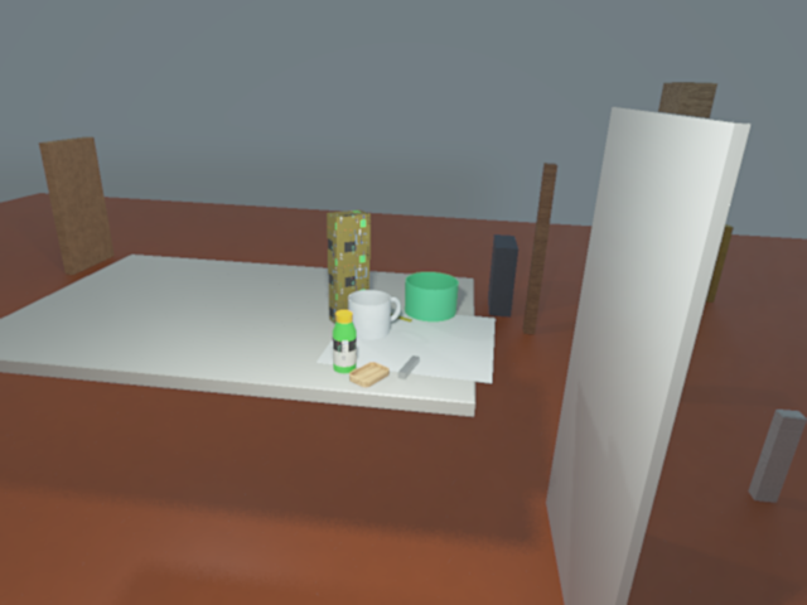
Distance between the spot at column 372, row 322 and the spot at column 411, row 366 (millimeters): 156
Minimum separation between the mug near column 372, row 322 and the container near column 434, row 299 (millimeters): 48
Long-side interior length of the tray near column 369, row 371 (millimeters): 63
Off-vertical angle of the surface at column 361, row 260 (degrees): 0
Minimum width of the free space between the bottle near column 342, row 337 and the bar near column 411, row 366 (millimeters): 82
